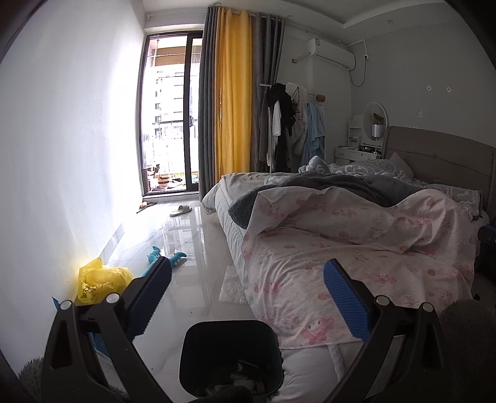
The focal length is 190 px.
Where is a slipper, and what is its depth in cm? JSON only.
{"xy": [181, 210], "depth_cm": 189.0}
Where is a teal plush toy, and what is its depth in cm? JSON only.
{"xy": [176, 257], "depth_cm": 110.4}
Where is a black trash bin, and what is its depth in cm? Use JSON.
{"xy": [231, 360], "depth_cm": 49.1}
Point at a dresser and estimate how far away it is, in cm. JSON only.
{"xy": [356, 153], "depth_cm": 219.7}
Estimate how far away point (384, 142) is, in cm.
183.5
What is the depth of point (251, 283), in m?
0.544
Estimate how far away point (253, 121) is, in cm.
205.9
